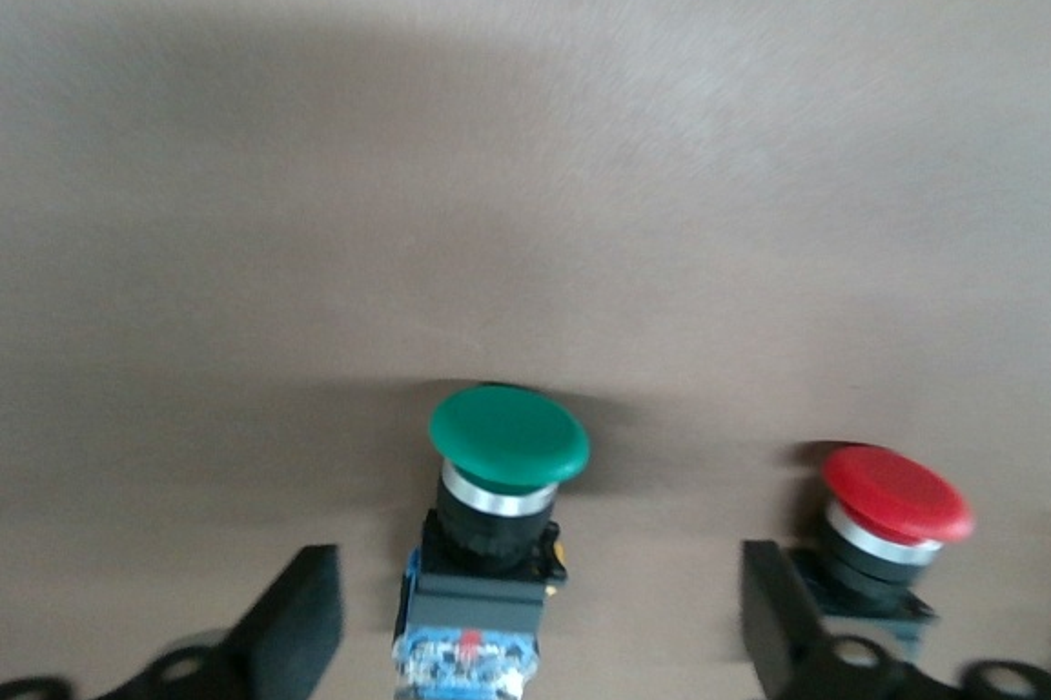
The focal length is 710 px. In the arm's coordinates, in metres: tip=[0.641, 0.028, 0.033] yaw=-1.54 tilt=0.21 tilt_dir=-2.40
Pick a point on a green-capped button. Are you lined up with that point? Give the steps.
Green-capped button: pixel (496, 536)
Going straight down, the gripper lands at: (539, 544)
Error right in the picture ~ -0.010 m
Error up in the picture ~ 0.005 m
Picture right, in the arm's axes = (cos(yaw), sin(yaw)) = (cos(-1.54), sin(-1.54)) = (0.031, -1.000)
Picture up, in the arm's axes = (-sin(yaw), cos(yaw)) = (1.000, 0.031)
Move = error right * picture right + error up * picture up = -0.010 * (0.031, -1.000) + 0.005 * (1.000, 0.031) = (0.005, 0.010) m
Goal = tip + move = (0.641, 0.028) + (0.005, 0.010) = (0.646, 0.038) m
Distance to move = sqrt(0.005**2 + 0.010**2) = 0.011 m
Lined up (within 0.02 m)? 0.011 < 0.02, so yes
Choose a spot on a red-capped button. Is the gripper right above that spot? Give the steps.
Red-capped button: pixel (889, 504)
Going straight down, the gripper lands at: (539, 544)
Error right in the picture ~ 0.091 m
Error up in the picture ~ 0.001 m
Picture right, in the arm's axes = (cos(yaw), sin(yaw)) = (cos(-1.54), sin(-1.54)) = (0.031, -1.000)
Picture up, in the arm's axes = (-sin(yaw), cos(yaw)) = (1.000, 0.031)
Move = error right * picture right + error up * picture up = 0.091 * (0.031, -1.000) + 0.001 * (1.000, 0.031) = (0.004, -0.091) m
Goal = tip + move = (0.641, 0.028) + (0.004, -0.091) = (0.645, -0.063) m
Distance to move = sqrt(0.004**2 + (-0.091)**2) = 0.091 m
Lined up (within 0.02 m)? 0.091 >= 0.02, so no
